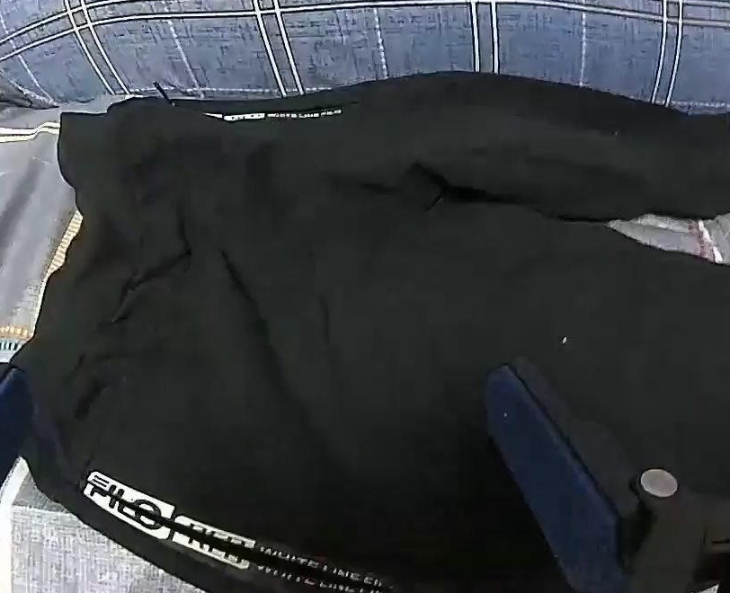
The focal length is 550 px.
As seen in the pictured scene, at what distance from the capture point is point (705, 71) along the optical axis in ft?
1.172

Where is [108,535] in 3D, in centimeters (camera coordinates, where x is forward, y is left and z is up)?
(18.5, 9.3, -9.7)

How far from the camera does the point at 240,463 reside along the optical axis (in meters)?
0.203

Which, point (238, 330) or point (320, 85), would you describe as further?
point (320, 85)

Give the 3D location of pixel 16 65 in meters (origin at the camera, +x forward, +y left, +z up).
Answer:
(0.381, 0.300, 0.196)

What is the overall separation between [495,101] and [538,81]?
5.1 cm

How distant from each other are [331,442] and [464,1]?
30.1cm

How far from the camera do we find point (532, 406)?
0.329 ft

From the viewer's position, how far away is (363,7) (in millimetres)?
350

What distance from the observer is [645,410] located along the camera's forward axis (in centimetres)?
23.1

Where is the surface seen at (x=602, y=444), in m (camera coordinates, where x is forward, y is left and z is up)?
(0.087, -0.042, -0.026)

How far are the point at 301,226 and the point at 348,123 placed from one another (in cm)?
9.5

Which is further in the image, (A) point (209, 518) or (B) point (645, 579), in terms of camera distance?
(A) point (209, 518)

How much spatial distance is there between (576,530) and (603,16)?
378 millimetres

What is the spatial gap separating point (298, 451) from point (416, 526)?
2.16 inches

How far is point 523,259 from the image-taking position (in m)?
0.276

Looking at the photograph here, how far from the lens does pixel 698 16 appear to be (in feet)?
1.082

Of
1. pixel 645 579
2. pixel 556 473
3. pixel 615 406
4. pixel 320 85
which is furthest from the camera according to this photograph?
pixel 320 85

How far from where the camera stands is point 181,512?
0.611 ft

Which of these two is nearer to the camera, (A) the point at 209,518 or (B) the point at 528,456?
(B) the point at 528,456

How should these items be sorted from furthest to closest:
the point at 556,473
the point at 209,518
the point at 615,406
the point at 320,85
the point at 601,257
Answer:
1. the point at 320,85
2. the point at 601,257
3. the point at 615,406
4. the point at 209,518
5. the point at 556,473

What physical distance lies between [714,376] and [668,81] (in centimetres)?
24.9

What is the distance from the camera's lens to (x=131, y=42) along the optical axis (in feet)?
1.213
